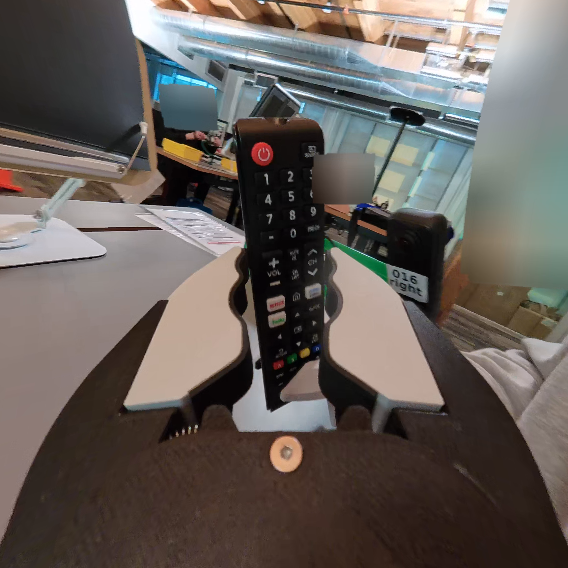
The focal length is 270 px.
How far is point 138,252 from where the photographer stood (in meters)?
0.486

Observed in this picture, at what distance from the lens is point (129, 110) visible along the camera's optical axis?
38.4 centimetres

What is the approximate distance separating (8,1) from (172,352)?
1.461ft

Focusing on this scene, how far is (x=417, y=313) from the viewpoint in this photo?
0.087 meters

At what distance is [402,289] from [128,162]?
0.405 meters

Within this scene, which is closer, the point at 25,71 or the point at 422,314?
the point at 422,314

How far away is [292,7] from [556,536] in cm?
596.3

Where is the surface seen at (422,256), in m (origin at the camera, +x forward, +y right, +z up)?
(0.212, 0.110, 0.023)

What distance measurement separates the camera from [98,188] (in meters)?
3.223

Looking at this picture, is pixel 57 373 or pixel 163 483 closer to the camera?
pixel 163 483

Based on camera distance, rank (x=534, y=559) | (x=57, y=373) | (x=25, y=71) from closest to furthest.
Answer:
(x=534, y=559), (x=57, y=373), (x=25, y=71)

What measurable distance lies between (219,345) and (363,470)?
45 millimetres

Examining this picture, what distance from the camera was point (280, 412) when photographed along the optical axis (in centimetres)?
28.0

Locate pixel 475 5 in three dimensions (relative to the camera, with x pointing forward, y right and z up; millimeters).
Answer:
(2897, 2219, 3243)

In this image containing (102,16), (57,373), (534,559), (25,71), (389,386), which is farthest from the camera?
(102,16)

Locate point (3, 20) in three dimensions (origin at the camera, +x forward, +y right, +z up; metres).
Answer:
(0.267, -0.284, 0.269)

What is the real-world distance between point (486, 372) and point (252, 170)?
330mm

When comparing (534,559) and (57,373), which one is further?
(57,373)

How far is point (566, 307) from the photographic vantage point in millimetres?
3888

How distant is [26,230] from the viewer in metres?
0.406

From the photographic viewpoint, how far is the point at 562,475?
21.6cm

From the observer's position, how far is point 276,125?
0.351 ft
